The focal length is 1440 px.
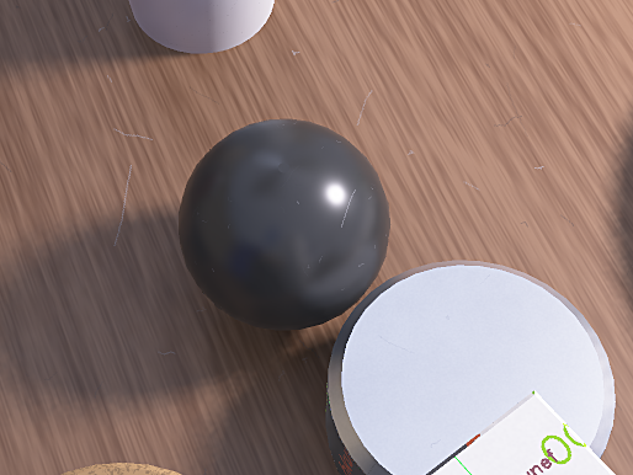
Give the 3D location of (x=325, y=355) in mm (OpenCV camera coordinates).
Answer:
(3, 38, 469)

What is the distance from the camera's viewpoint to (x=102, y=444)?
452 mm

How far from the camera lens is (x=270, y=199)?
42.1cm

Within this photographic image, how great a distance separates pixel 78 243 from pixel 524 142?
0.160 metres

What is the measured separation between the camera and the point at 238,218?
0.423 metres

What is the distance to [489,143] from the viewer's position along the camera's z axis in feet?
1.675

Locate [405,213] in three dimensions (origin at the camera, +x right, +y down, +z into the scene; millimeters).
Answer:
(31, -8, 496)

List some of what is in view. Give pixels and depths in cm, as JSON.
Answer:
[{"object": "ball", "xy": [283, 224], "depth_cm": 42.0}, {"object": "can", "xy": [455, 371], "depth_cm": 42.8}]

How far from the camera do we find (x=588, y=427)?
420 mm

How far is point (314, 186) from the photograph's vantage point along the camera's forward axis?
1.391 ft

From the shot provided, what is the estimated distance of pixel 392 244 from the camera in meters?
0.490

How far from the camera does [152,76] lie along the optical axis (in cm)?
52.3
